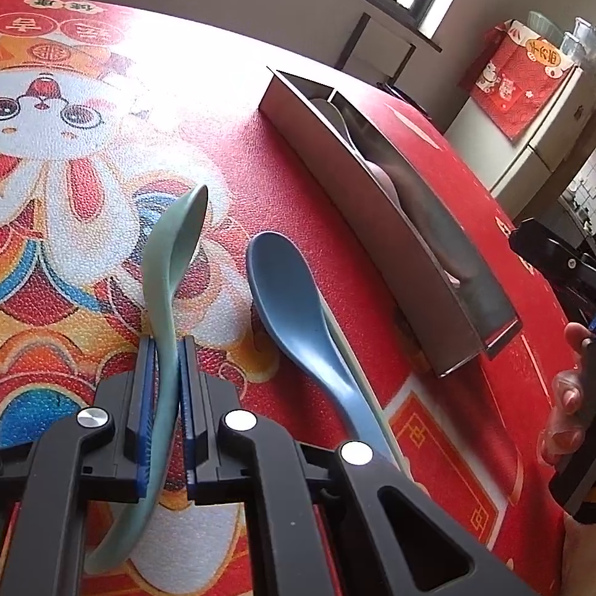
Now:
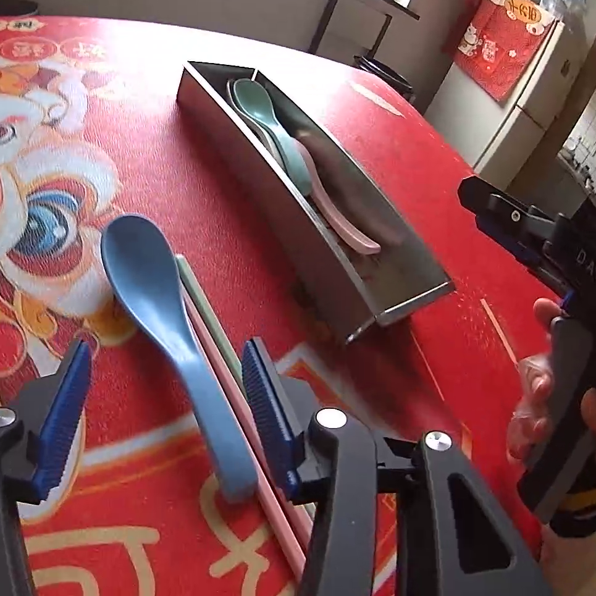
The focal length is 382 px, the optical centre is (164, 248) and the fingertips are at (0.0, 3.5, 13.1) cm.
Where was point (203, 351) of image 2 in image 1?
[356, 383]
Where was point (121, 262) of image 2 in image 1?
[266, 284]
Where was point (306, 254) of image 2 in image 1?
[412, 283]
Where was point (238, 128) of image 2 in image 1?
[343, 146]
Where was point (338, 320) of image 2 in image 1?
[445, 350]
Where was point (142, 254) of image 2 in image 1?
[284, 275]
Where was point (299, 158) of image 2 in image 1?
[387, 184]
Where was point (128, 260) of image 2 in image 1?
[272, 282]
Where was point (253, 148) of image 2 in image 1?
[361, 169]
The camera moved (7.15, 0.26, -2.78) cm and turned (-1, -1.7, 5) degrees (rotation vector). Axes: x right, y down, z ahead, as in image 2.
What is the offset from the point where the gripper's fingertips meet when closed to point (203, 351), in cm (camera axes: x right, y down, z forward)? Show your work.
Match in image 1: (356, 383)
Lens distortion: too large to triangulate
Depth by eye: about 16.6 cm
Right of the camera = (x - centre x) * depth / focal length = (203 - 164) * 16.6 / 382 = 1.7 cm
Down from the camera = (y - centre y) * depth / focal length = (351 - 248) * 16.6 / 382 = 4.5 cm
From the fingertips = (right, down, depth) - fingertips = (1.7, 4.5, 16.6) - (0.0, 3.5, 13.1) = (1.7, 1.0, 3.5) cm
Is that point where the fingertips would close? no
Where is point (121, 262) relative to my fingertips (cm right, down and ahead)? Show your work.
Match in image 1: (266, 284)
Lens distortion: small
Corrected for the turn = (266, 284) rotated by (1, 1.7, -5) degrees = (281, 268)
Disparity in x = 281 - 121 = 160 px
Pixels from centre = 281 - 164 = 117 px
Depth = (focal length * move right - pixels from centre * move ahead) / disparity = (382 * 7.15 - 117 * (-2.78)) / 160 = (2731.3 - (-325.26)) / 160 = 3056.56 / 160 = 19.1 cm
Right of the camera = (x - centre x) * depth / focal length = (121 - 164) * 19.1 / 382 = -2.2 cm
Down from the camera = (y - centre y) * depth / focal length = (262 - 248) * 19.1 / 382 = 0.7 cm
From the fingertips = (right, down, depth) - fingertips = (-2.2, 0.7, 19.1) - (0.0, 3.5, 13.1) = (-2.2, -2.8, 6.0) cm
Is that point where the fingertips would close? no
